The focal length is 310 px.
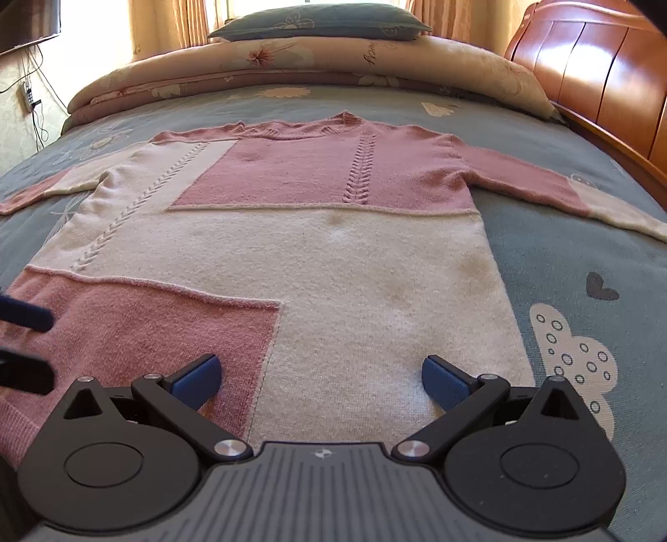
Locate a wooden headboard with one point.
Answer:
(591, 70)

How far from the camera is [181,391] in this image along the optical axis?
0.10 meters

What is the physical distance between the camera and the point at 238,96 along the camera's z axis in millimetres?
678

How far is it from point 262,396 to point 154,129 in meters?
0.63

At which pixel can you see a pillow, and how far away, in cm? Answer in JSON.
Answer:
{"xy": [321, 25], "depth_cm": 69.1}

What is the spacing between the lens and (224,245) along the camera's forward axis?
0.21m

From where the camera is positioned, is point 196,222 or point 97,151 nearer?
point 196,222

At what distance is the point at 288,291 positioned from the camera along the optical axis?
7.15 inches

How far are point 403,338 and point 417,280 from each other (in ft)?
0.15

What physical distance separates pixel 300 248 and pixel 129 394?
14.9 cm

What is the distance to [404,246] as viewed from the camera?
8.26 inches

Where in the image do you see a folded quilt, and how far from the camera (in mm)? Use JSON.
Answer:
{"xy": [291, 62], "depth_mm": 730}

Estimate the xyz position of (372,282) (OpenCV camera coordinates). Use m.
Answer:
(0.029, -0.002, 0.185)

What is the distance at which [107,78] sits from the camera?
808mm

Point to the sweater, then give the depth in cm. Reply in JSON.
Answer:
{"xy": [354, 267], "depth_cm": 19.4}

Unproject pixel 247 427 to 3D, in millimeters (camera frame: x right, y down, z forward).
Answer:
(-34, 63, 126)

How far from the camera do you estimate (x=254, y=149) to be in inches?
14.21

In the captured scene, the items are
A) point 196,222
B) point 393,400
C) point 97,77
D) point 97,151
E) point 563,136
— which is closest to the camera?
point 393,400

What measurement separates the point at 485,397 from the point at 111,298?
21.8 cm

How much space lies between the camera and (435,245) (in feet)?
0.69

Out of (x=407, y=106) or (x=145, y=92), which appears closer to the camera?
(x=407, y=106)
